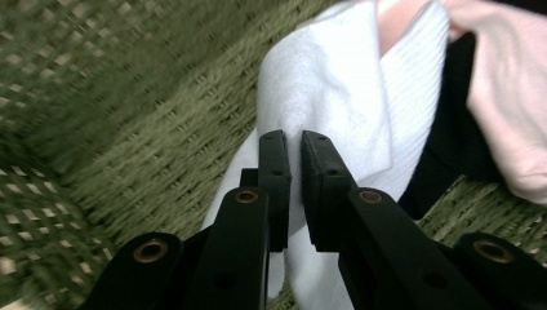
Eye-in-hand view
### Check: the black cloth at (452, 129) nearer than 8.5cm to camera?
Nope.

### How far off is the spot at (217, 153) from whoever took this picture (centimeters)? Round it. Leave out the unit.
18

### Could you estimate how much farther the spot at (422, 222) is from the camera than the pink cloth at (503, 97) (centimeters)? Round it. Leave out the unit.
3

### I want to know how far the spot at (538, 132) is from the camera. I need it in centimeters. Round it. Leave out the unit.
16

